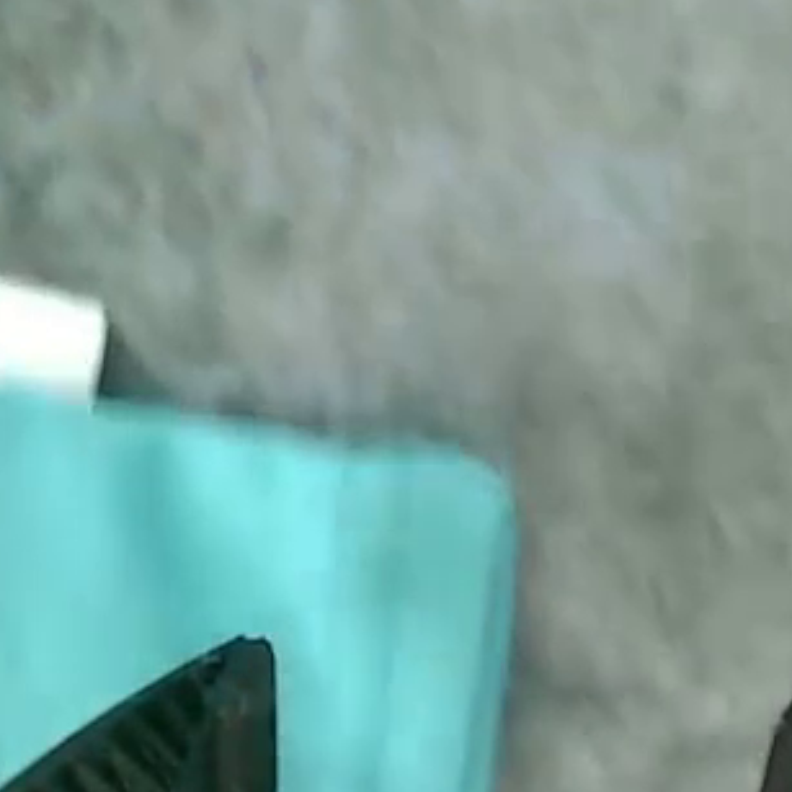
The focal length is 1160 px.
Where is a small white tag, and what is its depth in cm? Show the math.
Position in the image: (39, 339)
Endpoints: (33, 391), (52, 287)
Size in the image = √((52 − 33)² + (391 − 287)²) = 106 px
Physical size ≈ 1.3 cm
Distance = focal length × physical size / size in the image = 1160 × 1.3 / 106 = 14.2 cm
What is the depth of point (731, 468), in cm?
14.5
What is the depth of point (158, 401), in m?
0.14
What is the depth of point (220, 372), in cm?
14.1
